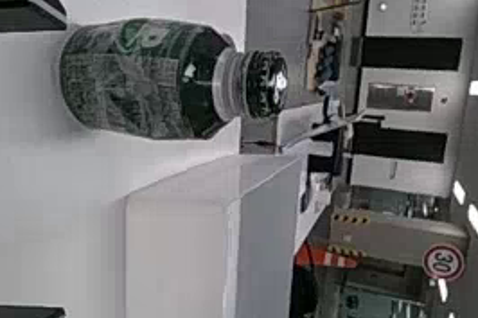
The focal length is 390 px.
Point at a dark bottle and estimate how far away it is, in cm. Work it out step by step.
Location: (160, 81)
Opposite edges: (61, 78), (284, 78)
Size in the image = 284 - 61 = 223 px
Actual size: about 13.0 cm
Depth = focal length * actual size / size in the image = 390 * 13.0 / 223 = 22.7 cm
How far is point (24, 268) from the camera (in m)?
0.226
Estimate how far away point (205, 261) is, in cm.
29.3
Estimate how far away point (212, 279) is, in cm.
29.4
